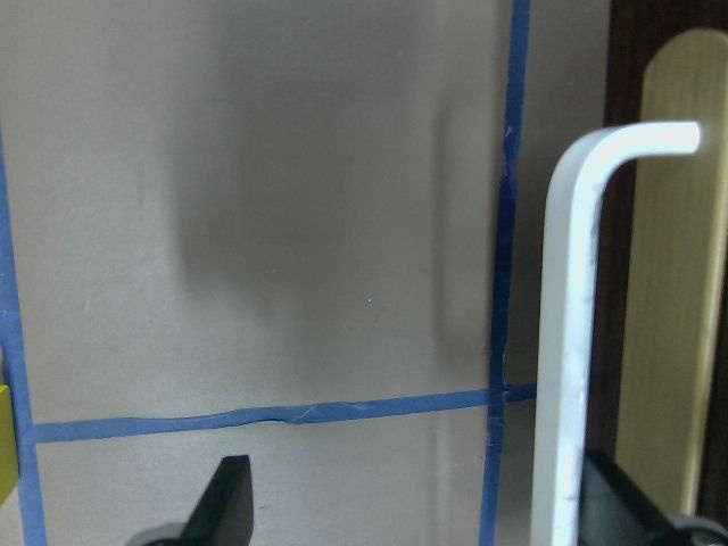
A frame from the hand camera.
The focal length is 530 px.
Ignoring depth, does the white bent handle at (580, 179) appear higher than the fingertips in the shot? Yep.
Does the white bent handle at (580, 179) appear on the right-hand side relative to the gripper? yep
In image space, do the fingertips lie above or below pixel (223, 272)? The fingertips appear below pixel (223, 272) in the 2D image.
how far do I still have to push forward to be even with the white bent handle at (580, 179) Roughly 0.5 inches ahead of the tips.
